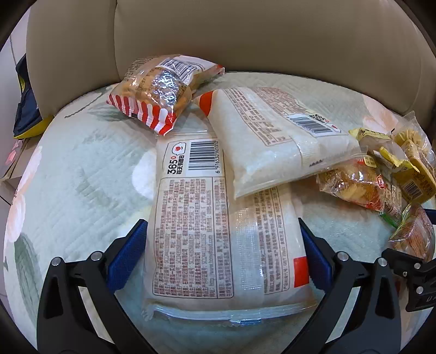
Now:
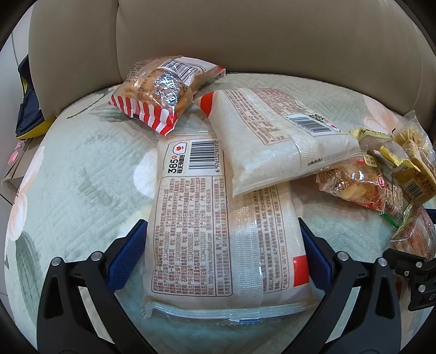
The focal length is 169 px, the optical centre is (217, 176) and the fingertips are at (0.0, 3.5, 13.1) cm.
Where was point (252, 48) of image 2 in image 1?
[253, 44]
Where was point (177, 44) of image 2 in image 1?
[176, 42]
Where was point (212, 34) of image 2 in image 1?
[211, 30]
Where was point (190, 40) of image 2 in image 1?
[189, 36]
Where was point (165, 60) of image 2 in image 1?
[164, 59]
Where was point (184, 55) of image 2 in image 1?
[183, 54]
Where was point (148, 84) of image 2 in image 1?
[147, 83]
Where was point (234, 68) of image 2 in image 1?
[234, 66]
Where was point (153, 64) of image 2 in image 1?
[151, 63]
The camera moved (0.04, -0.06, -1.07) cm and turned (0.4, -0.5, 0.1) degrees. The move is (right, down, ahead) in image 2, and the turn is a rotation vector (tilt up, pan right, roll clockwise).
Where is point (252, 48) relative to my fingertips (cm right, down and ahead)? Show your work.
Match in image 1: (253, 44)
Lens distortion: too large to triangulate
Estimated depth ~ 19.9 cm
Right of the camera ~ 5.4 cm
Down from the camera ~ -19.7 cm
From the fingertips = (right, down, depth) - fingertips = (5.4, -19.7, 19.9) - (0.0, 3.5, 13.1) = (5.4, -23.2, 6.8) cm
Is that point where the fingertips would close? no
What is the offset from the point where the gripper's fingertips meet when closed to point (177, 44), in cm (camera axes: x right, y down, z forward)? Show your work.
Match in image 1: (176, 42)
Lens distortion: too large to triangulate
Estimated depth ~ 19.4 cm
Right of the camera ~ -6.0 cm
Down from the camera ~ -20.2 cm
From the fingertips = (right, down, depth) - fingertips = (-6.0, -20.2, 19.4) - (0.0, 3.5, 13.1) = (-6.0, -23.7, 6.3) cm
Is that point where the fingertips would close? no
